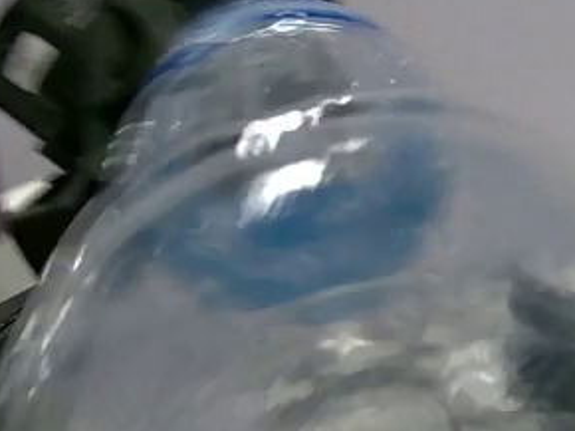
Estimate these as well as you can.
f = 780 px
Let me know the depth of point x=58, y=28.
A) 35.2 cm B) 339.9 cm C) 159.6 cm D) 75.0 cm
A)
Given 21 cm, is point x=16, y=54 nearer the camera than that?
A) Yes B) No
B)
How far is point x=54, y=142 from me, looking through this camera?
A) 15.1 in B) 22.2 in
A)
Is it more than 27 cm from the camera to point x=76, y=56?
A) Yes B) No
A)
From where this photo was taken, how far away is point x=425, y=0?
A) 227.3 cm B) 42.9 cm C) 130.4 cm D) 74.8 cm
D)
